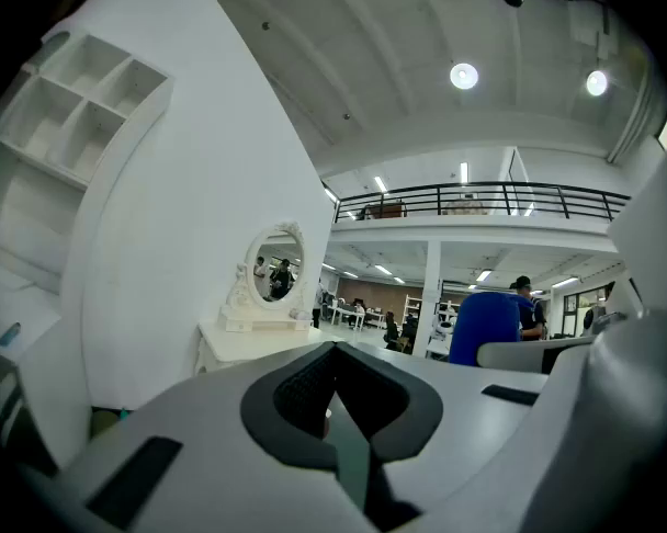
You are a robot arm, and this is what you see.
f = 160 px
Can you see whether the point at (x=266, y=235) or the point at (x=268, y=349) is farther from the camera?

The point at (x=266, y=235).

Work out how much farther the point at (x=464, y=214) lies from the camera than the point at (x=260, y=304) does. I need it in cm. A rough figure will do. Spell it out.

One hundred forty-two centimetres.

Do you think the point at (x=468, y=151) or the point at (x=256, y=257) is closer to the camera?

The point at (x=256, y=257).

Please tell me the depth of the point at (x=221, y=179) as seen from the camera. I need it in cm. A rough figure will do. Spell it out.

Eighty centimetres.

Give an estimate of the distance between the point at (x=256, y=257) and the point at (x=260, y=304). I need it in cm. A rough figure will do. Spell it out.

Thirty-three centimetres.

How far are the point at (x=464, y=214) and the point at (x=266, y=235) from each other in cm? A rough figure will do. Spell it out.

Three hundred thirty-two centimetres.

